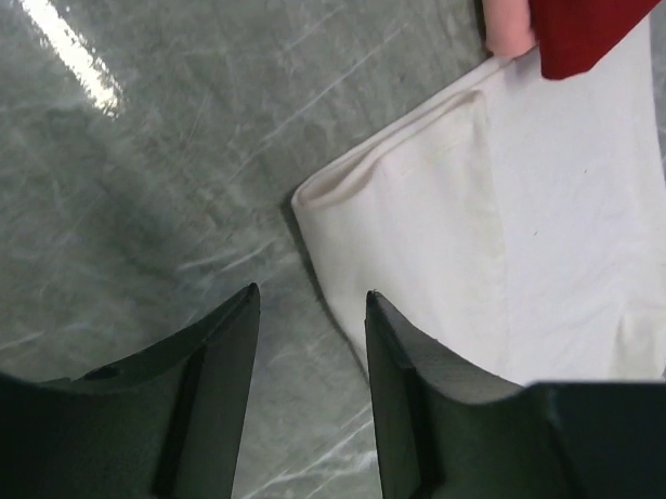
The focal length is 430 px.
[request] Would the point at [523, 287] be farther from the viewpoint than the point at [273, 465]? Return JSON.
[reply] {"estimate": true}
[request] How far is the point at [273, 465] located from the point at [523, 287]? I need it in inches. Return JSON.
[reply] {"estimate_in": 8.4}
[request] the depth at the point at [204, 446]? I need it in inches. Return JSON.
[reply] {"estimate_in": 3.4}
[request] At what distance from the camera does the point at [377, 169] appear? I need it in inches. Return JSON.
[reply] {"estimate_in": 8.0}
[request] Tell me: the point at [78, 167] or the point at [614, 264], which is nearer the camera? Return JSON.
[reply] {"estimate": "point at [78, 167]"}
